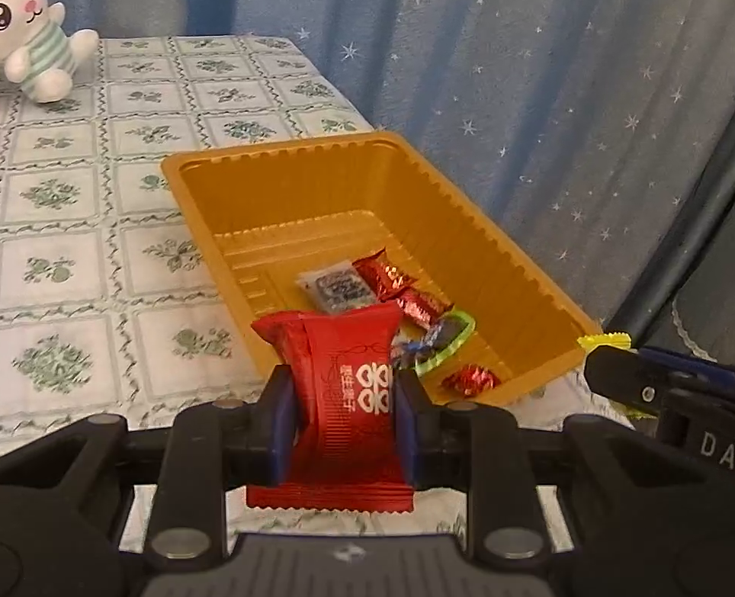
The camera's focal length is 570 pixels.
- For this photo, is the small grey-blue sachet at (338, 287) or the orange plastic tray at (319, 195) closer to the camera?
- The small grey-blue sachet
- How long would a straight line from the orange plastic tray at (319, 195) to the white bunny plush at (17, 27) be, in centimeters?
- 35.0 cm
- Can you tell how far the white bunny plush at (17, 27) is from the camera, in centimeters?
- 43.4 cm
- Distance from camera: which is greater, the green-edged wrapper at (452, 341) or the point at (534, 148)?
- The point at (534, 148)
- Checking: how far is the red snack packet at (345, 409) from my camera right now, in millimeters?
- 136 mm
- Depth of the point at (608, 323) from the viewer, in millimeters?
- 1354 mm
